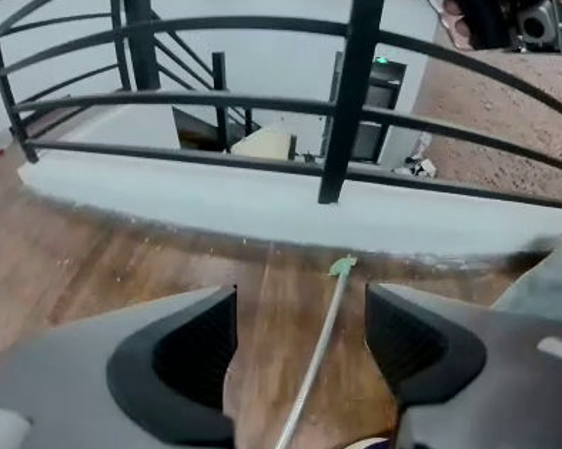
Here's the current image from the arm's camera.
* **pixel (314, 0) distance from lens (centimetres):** 312.1
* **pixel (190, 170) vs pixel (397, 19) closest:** pixel (190, 170)
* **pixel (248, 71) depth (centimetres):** 424.7
